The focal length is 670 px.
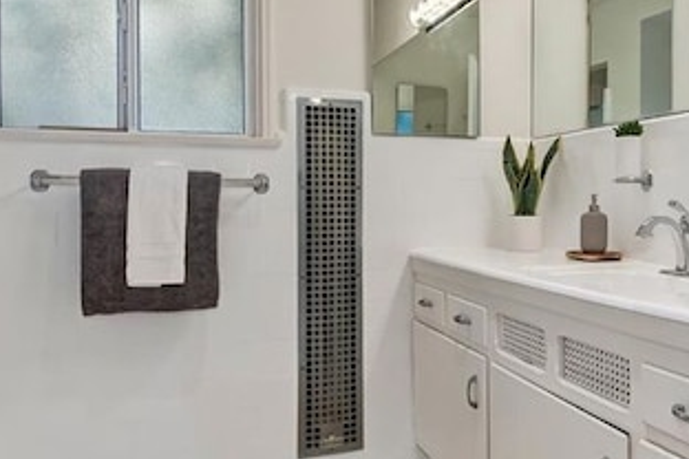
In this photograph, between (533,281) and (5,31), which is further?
(5,31)

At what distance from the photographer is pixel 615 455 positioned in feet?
4.28

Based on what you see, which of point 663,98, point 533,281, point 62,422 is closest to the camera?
point 533,281

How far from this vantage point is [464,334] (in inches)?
81.2

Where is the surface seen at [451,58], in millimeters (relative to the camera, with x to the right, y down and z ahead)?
(428, -668, 2585)

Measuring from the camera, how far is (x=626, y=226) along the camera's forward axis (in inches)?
83.0

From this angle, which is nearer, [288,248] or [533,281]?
[533,281]

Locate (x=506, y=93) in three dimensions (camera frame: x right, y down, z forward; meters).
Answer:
(0.66, -0.55, 2.64)

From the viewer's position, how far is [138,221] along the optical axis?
2186 mm

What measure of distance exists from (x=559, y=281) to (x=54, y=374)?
5.33 ft

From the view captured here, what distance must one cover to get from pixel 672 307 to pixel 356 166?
58.8 inches

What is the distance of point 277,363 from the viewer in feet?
8.03

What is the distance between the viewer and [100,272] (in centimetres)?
218

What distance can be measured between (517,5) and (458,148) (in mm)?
655

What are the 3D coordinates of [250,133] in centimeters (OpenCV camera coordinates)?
(-30, -33, 241)

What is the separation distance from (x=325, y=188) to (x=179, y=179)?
50cm

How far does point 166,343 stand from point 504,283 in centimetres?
120

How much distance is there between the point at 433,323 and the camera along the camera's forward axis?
2324mm

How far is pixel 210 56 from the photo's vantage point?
8.08 ft

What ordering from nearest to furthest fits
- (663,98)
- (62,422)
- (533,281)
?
(533,281) < (663,98) < (62,422)

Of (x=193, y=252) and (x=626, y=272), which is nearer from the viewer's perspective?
(x=626, y=272)

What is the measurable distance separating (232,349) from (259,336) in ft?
0.32

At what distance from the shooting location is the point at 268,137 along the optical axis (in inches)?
93.7
